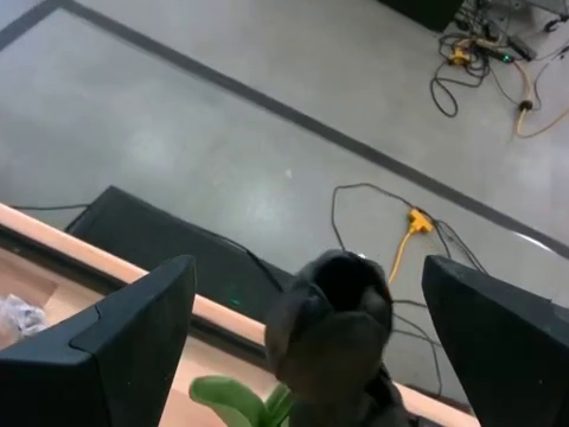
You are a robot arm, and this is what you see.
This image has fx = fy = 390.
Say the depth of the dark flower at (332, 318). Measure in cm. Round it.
Estimated at 9 cm.
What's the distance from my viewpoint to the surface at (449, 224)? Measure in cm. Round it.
Roughly 165 cm.
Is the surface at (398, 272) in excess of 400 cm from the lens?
No
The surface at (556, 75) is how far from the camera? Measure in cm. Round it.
232 cm, roughly.
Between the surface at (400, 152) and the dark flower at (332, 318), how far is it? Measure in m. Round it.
It comes to 1.78 m.
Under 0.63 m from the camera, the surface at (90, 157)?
No
